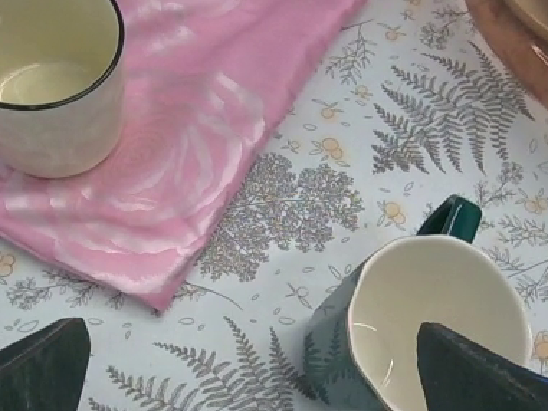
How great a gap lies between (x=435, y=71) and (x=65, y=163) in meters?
0.271

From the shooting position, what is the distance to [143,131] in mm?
355

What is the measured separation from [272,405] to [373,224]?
0.134m

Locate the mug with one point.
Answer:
(387,313)

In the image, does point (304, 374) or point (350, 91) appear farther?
point (350, 91)

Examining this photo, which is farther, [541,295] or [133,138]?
[541,295]

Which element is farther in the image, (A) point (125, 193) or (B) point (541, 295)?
(B) point (541, 295)

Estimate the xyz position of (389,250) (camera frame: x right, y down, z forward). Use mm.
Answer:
(49, 19, 240)

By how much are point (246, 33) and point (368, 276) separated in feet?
0.682

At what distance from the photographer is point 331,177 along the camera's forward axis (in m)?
0.378

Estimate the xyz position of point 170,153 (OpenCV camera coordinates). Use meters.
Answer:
(-0.063, -0.031, 0.346)

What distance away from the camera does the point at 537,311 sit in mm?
372

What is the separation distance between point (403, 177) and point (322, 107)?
0.073 meters

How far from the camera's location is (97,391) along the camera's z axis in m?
0.297

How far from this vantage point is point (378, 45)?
42.8 centimetres

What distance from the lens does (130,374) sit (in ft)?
0.997

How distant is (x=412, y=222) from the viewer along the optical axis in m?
0.378

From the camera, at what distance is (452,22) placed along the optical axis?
1.480 feet
